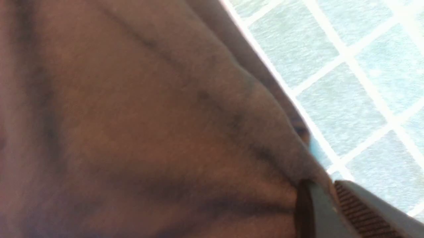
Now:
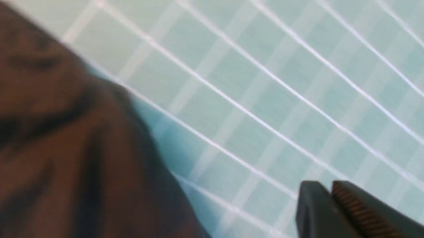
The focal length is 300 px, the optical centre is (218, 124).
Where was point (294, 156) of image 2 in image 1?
out of view
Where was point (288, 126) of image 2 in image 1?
out of view
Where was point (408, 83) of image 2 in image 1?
out of view
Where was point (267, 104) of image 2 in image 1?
out of view
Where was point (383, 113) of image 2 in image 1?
out of view
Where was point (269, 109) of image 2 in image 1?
out of view
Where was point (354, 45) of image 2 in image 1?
out of view
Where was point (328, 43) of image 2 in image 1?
out of view
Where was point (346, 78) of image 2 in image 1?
out of view
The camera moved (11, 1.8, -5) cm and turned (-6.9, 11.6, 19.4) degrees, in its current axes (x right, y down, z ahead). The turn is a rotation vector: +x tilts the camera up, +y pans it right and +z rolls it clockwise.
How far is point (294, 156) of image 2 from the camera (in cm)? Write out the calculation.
Match in image 1: out of view, so can't triangulate
Depth by eye ≈ 26.1 cm
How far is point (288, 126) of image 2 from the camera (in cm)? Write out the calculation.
Match in image 1: out of view, so can't triangulate
Depth by eye ≈ 25.4 cm
